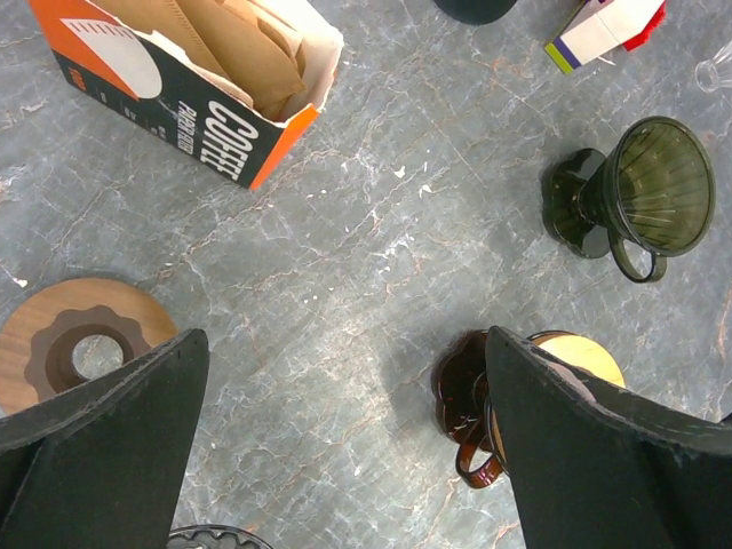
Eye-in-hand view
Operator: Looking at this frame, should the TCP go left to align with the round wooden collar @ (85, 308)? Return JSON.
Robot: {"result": true}
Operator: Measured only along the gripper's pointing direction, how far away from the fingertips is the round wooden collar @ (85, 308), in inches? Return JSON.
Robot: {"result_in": 3.4}
